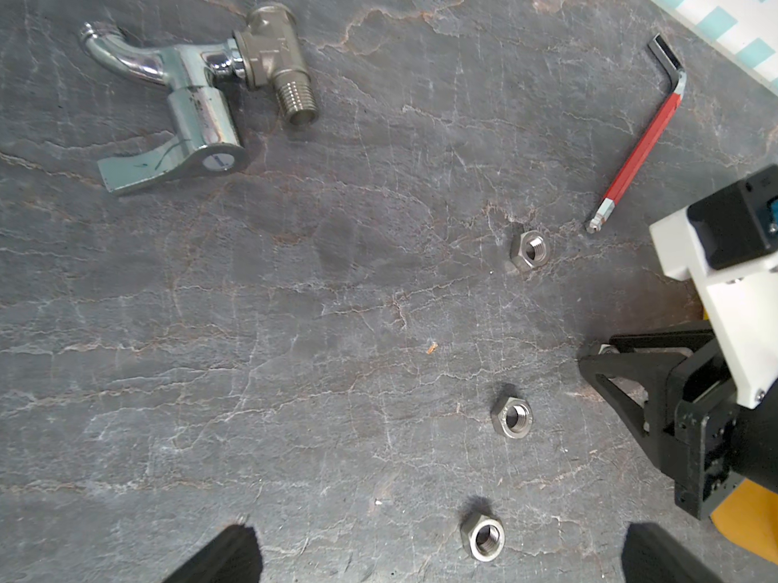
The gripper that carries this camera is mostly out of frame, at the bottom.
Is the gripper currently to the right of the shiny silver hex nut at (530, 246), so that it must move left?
no
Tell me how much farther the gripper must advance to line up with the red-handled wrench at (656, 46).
0.34 meters from the fingertips.
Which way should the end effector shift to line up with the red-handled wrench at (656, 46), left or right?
Hmm, right.
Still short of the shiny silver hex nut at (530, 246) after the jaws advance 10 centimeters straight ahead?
yes
